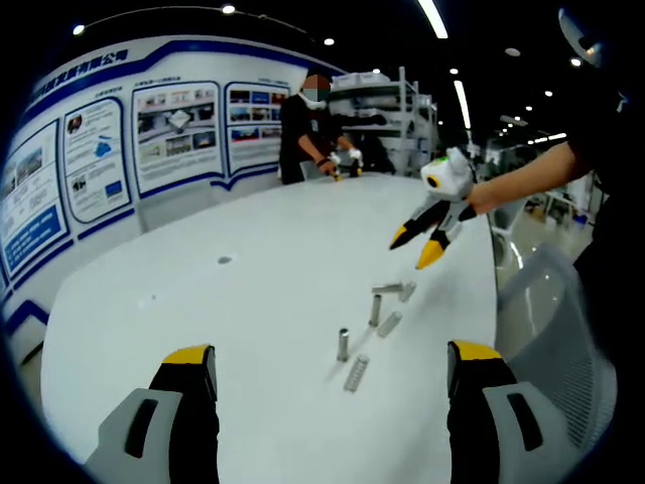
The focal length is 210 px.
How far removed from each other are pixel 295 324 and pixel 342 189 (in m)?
1.000

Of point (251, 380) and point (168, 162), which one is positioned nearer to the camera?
point (251, 380)

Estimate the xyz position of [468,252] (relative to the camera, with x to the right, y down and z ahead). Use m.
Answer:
(0.399, 0.015, 0.515)

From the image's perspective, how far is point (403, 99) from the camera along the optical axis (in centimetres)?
175.0

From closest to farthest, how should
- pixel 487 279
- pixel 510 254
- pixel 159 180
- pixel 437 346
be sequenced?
1. pixel 437 346
2. pixel 487 279
3. pixel 510 254
4. pixel 159 180

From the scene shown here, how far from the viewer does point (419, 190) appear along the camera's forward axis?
1219mm

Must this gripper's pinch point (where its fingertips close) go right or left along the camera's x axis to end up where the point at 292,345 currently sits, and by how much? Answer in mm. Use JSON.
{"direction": "left", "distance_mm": 55}

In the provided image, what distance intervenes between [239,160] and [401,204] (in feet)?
6.437

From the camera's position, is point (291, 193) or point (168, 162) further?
point (168, 162)

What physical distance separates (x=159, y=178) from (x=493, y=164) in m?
5.717

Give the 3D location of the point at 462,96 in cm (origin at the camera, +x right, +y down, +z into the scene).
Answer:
(316.1, -355.4, 333.8)

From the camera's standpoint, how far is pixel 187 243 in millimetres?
600

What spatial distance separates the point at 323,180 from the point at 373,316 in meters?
1.310

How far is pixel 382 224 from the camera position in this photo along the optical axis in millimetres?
698

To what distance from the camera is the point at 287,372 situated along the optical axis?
245 millimetres

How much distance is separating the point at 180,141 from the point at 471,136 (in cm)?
548.3

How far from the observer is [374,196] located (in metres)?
1.058

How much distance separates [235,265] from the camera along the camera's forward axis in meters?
0.484

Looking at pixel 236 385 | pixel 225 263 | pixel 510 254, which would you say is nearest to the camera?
pixel 236 385

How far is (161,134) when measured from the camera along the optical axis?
132.2 centimetres

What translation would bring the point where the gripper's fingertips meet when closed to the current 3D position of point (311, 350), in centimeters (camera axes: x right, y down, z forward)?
(-2.6, 8.9, 16.5)

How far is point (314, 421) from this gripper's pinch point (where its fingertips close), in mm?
156

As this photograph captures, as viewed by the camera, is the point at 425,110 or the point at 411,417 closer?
the point at 411,417

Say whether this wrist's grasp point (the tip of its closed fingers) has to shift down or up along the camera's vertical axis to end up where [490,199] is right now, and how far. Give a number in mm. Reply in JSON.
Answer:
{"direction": "up", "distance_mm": 143}

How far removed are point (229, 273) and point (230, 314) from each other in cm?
13.8

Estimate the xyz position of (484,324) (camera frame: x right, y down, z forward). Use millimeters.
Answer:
(278, 137, 288)

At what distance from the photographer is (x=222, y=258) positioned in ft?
1.686
